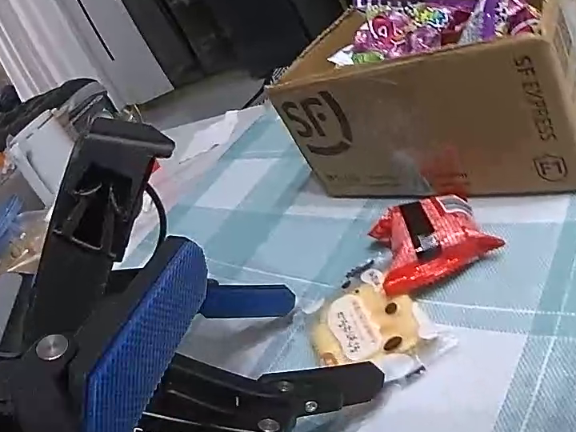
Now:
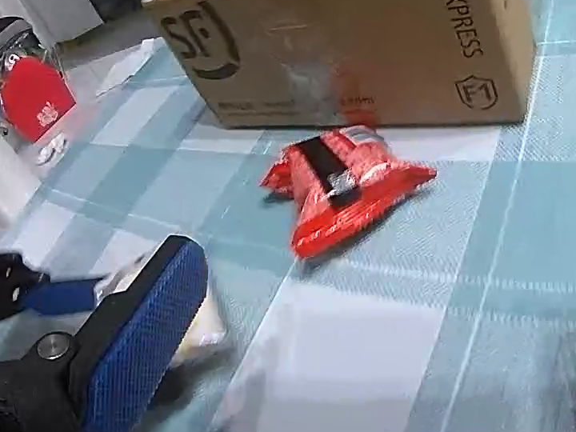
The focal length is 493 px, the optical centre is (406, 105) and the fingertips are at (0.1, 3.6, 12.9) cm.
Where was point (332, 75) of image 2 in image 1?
[431, 154]
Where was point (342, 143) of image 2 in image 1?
[435, 210]
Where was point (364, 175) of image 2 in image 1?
[446, 238]
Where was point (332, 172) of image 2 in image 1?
[422, 233]
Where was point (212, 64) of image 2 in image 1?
[326, 142]
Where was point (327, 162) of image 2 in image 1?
[419, 224]
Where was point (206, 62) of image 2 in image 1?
[320, 141]
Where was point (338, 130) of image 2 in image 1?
[433, 198]
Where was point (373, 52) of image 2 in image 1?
[466, 136]
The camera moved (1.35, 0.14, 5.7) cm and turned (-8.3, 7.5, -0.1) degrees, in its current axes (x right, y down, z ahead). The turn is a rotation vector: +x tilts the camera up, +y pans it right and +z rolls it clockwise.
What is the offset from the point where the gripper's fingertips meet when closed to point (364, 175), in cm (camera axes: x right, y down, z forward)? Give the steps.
Match in image 1: (446, 238)
Lens distortion: too large to triangulate
Depth ≈ 20.1 cm
Right of the camera = (x − centre x) × depth / focal length = (364 − 406) × 20.1 / 493 = -1.7 cm
Down from the camera = (y − centre y) × depth / focal length = (175 − 105) × 20.1 / 493 = 2.9 cm
From the fingertips = (right, down, depth) − fingertips = (-1.7, 2.9, 20.1) − (0.1, 3.6, 12.9) = (-1.8, -0.7, 7.2) cm
Between the fingers? no
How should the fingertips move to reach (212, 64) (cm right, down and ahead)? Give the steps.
Match in image 1: (326, 142)
Lens distortion: too large to triangulate
Depth ≈ 27.4 cm
Right of the camera ≈ -11.5 cm
Down from the camera ≈ -2.4 cm
From the fingertips = (right, down, depth) − fingertips = (-11.5, -2.4, 27.4) − (0.1, 3.6, 12.9) = (-11.6, -6.0, 14.5) cm
Between the fingers? no
